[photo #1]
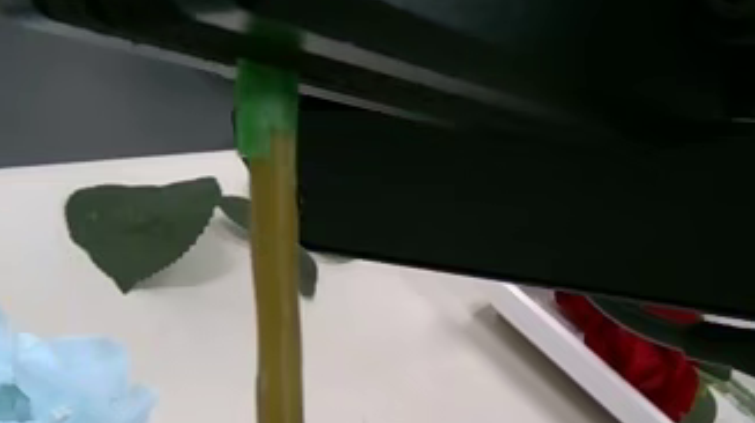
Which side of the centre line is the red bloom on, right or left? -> right
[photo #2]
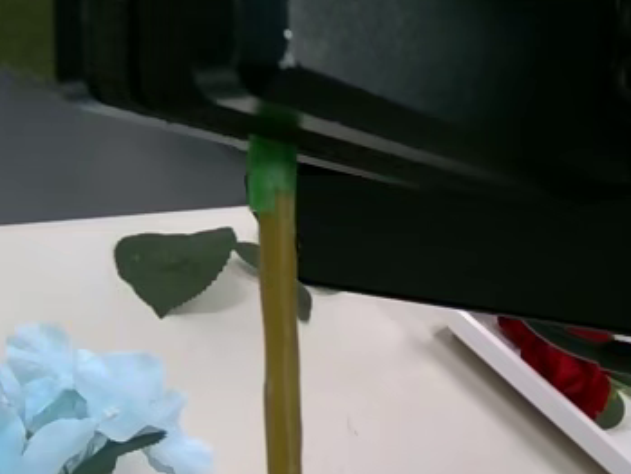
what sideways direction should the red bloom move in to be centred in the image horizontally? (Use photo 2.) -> left
